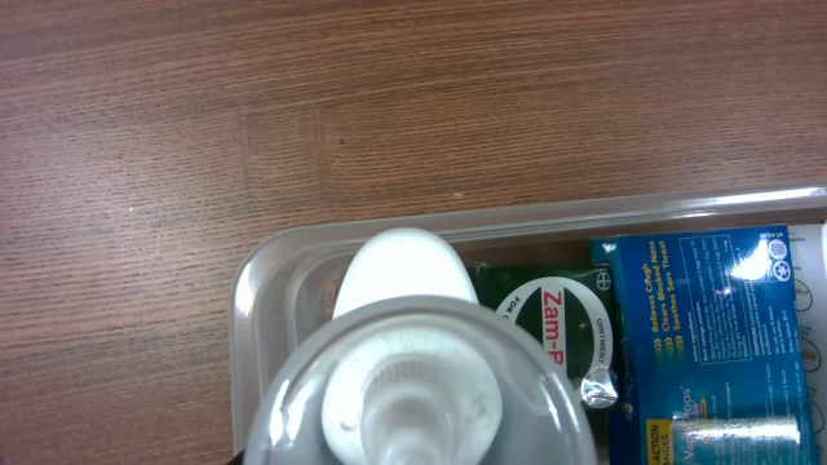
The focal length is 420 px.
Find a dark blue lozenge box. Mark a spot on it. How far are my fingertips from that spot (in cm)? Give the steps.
Where the fingertips would meet: at (410, 381), depth ≈ 9.5 cm
Dark blue lozenge box: at (713, 408), depth ≈ 17.4 cm
Ahead = object depth − fingertip depth = 17.4 − 9.5 = 7.9 cm
Right of the fingertips ≈ 12.7 cm
Down from the fingertips ≈ 4.0 cm
Straight-line distance = √(ahead² + right² + down²) = √(7.9² + 12.7² + 4.0²) = 15.5 cm
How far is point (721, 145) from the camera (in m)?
0.224
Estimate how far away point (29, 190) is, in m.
0.197
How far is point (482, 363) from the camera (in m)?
0.077
